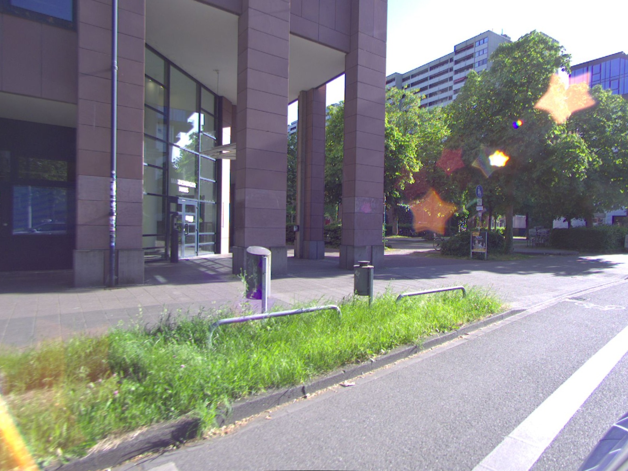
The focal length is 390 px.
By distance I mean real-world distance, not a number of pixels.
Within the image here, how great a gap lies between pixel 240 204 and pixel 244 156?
1.24 meters

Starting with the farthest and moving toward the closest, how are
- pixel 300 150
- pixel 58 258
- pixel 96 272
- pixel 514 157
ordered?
pixel 514 157
pixel 300 150
pixel 58 258
pixel 96 272

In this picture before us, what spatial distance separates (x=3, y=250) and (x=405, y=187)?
28947 mm

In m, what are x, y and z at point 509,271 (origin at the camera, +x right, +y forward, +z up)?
(6.70, 13.38, -1.18)

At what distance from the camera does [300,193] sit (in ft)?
53.2

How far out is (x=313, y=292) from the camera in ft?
26.6

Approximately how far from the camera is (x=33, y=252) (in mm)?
10031

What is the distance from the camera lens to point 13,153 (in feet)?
31.8

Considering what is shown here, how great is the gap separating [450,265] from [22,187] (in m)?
13.2

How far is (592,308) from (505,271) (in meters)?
5.57

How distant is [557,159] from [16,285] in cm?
1902

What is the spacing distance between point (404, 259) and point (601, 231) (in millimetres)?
15972

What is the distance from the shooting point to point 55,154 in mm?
10208

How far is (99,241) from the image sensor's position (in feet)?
27.0

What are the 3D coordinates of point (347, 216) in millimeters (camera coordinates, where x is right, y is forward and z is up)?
(1081, 12628, 588)

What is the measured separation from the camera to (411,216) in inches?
2398

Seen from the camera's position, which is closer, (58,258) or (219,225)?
(58,258)

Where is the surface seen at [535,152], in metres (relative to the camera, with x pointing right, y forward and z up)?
(9.95, 17.53, 3.61)

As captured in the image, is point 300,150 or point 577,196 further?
point 577,196

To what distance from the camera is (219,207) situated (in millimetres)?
17084

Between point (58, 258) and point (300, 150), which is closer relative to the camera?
point (58, 258)

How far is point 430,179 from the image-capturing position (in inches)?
1311

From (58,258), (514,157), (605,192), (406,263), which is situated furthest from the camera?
(605,192)
